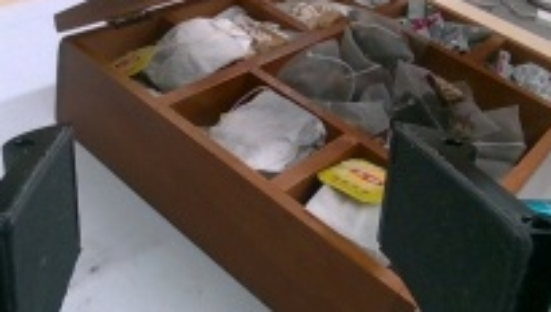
Q1. does the box near (216, 229) sit further than 10 cm away from the lens
Write 1 for yes and 0 for no.
A1. 1

Q2. The surface at (151, 149) — depth (cm)? Tell me briefly.
A2. Around 25.2 cm.

Q3. How far is the box near (216, 229) to the surface at (321, 200) (cm)? Tell me briefly.
A3. Around 4.9 cm, point to point.

Q4. What's the depth of the surface at (280, 106) in this frame (cm)? Answer in a sentence.
A4. The camera is 26.8 cm from the surface at (280, 106).

Q5. Pick the nearer of the surface at (512, 52) and the surface at (141, 291). Answer in a sentence.
A5. The surface at (141, 291) is closer.

Q6. Where along the depth axis is the surface at (313, 297), counting from the camera (cm)? Tell me briefly.
A6. About 22.6 cm from the camera.

Q7. I'd like the distance from the camera to the surface at (111, 291). Use cm. Tell me briefly.
A7. 22.8 cm.

Q8. What distance is the surface at (321, 200) from the camera at (cm)? Tell me briefly.
A8. 22.6 cm, roughly.

